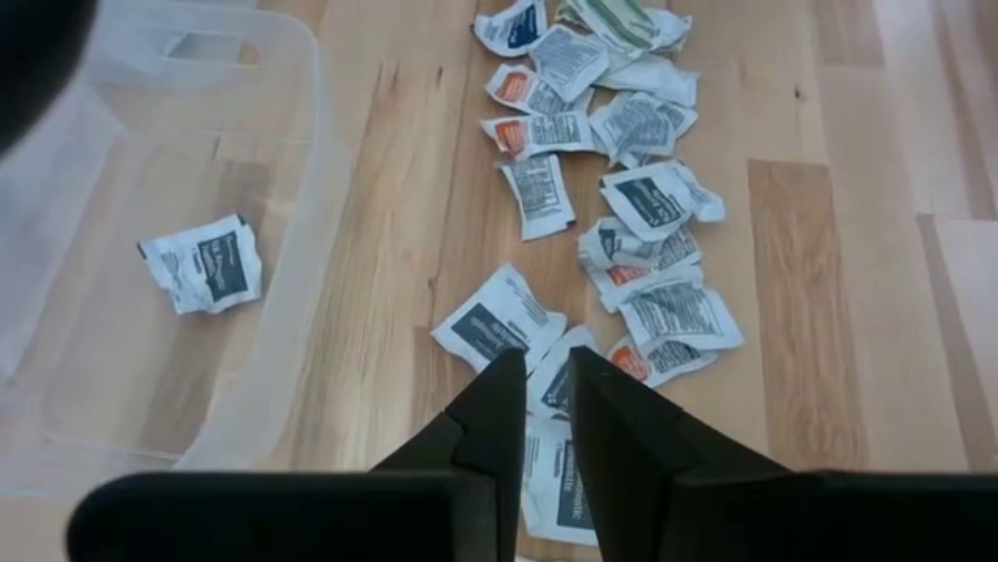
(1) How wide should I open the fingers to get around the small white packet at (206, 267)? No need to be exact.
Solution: ~2 inches.
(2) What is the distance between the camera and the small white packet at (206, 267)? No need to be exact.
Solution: ~10 inches.
